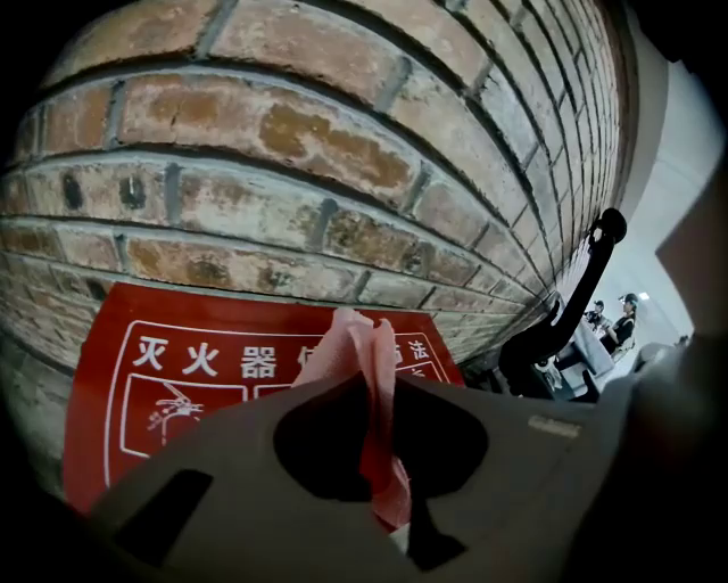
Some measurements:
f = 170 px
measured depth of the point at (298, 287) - 17 cm
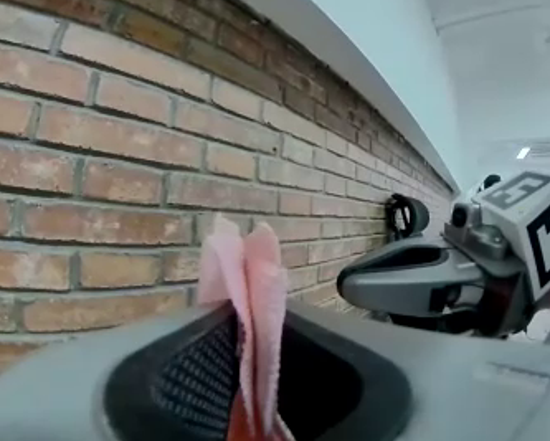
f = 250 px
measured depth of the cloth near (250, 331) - 10 cm
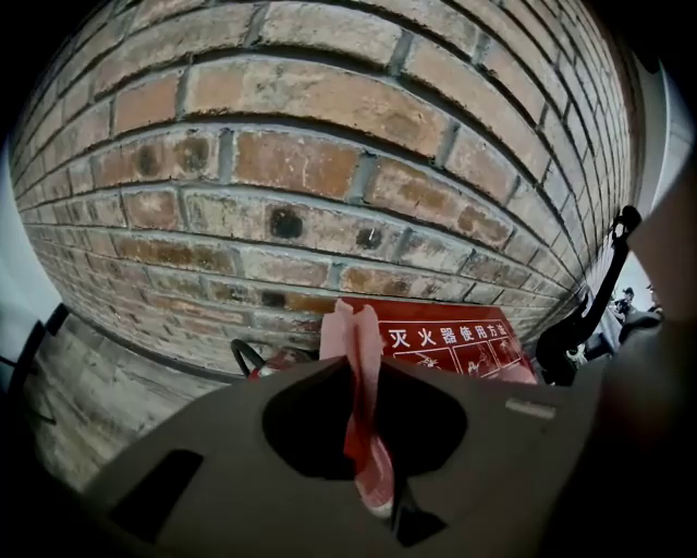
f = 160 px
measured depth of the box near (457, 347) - 18 cm
